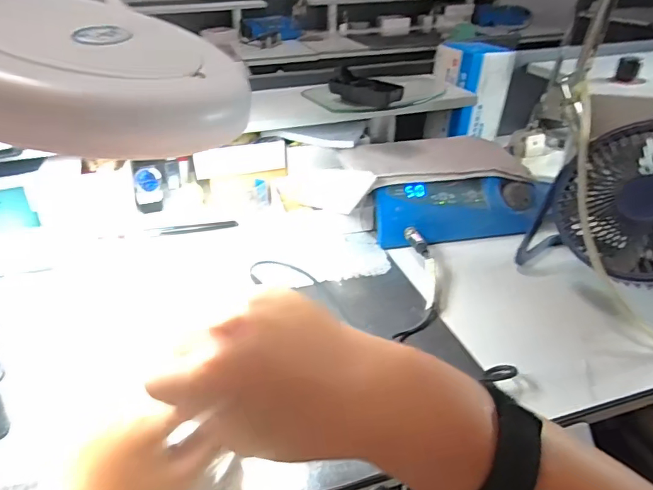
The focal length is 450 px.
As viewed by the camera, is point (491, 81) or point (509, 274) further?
point (491, 81)

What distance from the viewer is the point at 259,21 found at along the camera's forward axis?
2.061 m

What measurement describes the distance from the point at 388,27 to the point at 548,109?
1.784 m

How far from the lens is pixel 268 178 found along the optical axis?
691 millimetres

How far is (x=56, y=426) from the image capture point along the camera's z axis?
0.379 m

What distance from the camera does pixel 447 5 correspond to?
2.298 metres

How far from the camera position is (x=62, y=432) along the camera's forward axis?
37.5 centimetres

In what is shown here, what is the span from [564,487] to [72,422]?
0.381m

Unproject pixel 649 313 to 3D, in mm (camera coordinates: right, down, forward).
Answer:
(366, 78, 534)

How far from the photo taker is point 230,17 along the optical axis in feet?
6.860

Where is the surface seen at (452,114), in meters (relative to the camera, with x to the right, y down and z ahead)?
(0.214, -0.224, 0.784)

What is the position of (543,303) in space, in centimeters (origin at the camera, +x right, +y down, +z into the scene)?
(25.0, 6.7, 53.8)

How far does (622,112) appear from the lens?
60.8 cm

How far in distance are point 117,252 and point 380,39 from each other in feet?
7.097

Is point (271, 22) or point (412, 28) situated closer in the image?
point (271, 22)

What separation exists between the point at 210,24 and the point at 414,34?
3.465 ft

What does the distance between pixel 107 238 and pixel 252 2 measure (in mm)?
1769

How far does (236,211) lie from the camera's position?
668 mm

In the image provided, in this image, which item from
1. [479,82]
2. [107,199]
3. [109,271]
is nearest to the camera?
[109,271]

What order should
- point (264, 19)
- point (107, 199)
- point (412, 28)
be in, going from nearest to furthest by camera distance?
point (107, 199), point (264, 19), point (412, 28)

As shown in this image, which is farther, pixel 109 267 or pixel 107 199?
pixel 107 199

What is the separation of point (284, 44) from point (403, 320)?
1.680m

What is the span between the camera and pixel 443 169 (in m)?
0.631
